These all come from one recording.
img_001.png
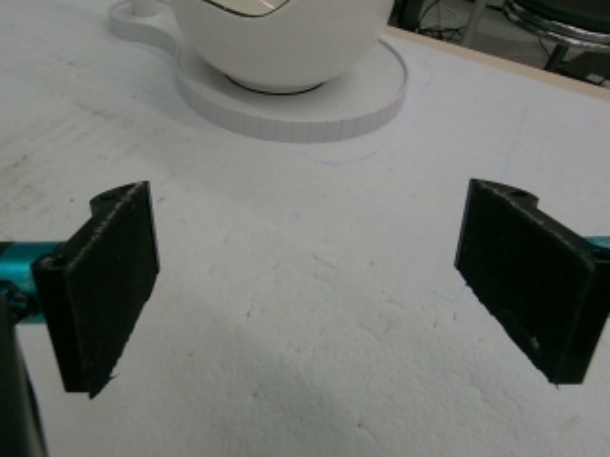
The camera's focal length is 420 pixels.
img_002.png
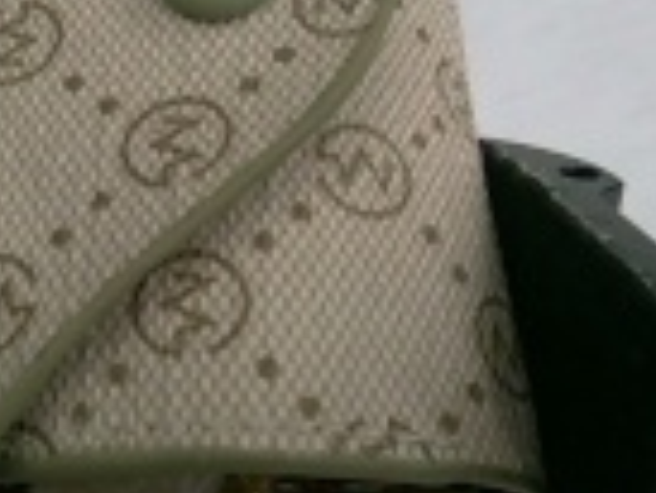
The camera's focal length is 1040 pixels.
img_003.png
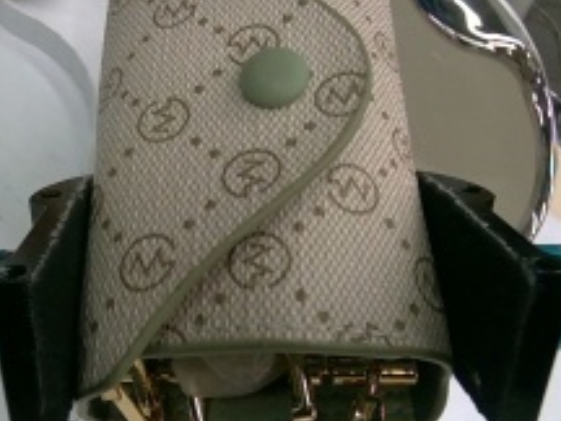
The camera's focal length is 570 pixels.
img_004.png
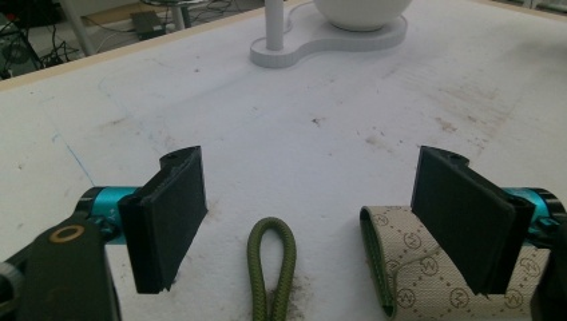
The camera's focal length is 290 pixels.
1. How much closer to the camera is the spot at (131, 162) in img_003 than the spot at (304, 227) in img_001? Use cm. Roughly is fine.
11 centimetres
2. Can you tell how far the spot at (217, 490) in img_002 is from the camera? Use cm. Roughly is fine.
8 centimetres
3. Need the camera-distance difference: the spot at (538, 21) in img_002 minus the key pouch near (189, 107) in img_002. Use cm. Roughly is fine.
8 centimetres
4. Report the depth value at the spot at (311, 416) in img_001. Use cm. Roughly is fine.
14 centimetres
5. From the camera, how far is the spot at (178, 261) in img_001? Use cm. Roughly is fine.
18 centimetres
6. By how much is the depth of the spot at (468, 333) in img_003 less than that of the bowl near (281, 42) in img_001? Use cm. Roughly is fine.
12 centimetres
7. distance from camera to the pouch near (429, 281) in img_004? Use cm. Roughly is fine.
13 centimetres
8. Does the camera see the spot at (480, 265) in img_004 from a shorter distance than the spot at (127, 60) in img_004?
yes
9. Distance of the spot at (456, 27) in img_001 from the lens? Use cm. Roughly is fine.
192 centimetres
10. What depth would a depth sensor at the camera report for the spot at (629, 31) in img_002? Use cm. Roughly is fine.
17 centimetres
